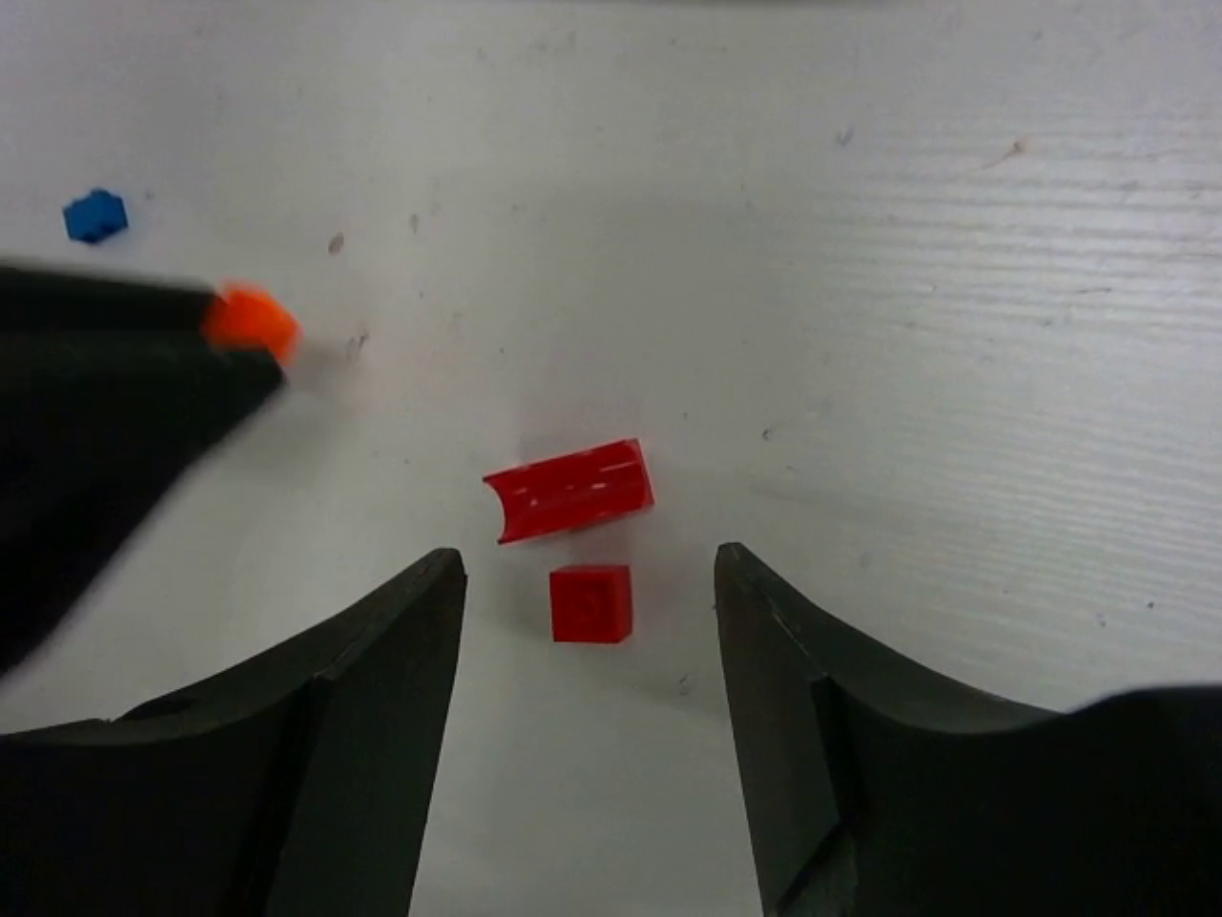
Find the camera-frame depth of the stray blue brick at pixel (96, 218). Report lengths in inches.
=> Around 8.7 inches.
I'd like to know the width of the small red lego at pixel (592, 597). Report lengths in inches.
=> 0.7 inches
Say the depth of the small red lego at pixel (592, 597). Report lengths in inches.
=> 6.7 inches from the camera.
